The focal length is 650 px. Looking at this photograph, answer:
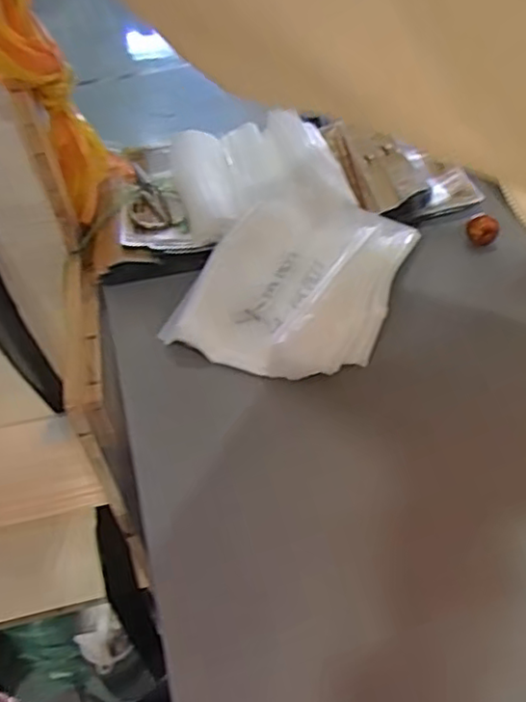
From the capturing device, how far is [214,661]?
1.712 ft

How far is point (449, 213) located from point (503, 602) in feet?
1.671

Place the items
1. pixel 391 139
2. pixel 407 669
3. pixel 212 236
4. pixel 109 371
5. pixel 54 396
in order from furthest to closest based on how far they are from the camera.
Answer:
pixel 54 396 → pixel 391 139 → pixel 212 236 → pixel 109 371 → pixel 407 669

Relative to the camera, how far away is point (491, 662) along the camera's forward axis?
1.556 feet

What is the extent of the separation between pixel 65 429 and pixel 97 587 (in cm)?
24.9

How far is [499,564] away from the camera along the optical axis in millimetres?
497

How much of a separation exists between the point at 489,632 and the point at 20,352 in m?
0.745

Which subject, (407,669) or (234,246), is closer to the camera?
(407,669)

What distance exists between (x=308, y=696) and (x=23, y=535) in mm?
626

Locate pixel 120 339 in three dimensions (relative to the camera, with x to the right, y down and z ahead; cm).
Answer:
(-15.6, -1.4, 73.4)

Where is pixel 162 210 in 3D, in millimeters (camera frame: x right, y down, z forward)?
(-132, -187, 865)

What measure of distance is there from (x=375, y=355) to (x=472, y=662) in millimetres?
300

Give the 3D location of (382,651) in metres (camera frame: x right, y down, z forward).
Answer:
(0.090, 0.221, 0.492)

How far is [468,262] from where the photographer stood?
0.777 meters

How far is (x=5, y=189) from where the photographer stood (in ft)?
2.707

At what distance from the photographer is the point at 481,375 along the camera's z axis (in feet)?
2.112

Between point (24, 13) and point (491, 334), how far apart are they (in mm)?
586

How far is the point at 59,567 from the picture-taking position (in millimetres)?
1003

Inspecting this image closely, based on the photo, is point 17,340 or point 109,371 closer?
point 109,371

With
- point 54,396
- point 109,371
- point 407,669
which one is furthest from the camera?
point 54,396

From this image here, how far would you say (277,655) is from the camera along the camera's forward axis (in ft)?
1.667

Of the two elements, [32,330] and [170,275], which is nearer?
[170,275]

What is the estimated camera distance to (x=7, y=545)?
38.96 inches
